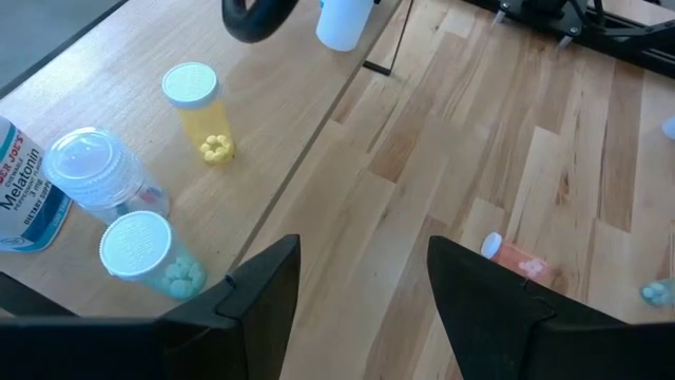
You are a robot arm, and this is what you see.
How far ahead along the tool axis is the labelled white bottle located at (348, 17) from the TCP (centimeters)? 18.0 centimeters
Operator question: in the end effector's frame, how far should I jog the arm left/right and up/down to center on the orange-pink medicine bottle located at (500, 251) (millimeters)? right: 157 millimeters and down: 123 millimeters
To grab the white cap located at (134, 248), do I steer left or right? left
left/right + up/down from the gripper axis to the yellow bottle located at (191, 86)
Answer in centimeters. left: 8.3 centimeters and up: 4.8 centimeters
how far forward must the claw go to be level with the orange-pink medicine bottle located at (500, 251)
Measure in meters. 0.217 meters
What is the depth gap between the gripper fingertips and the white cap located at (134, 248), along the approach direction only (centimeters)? 1.7 centimeters
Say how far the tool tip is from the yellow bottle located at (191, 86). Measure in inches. 4.9 inches
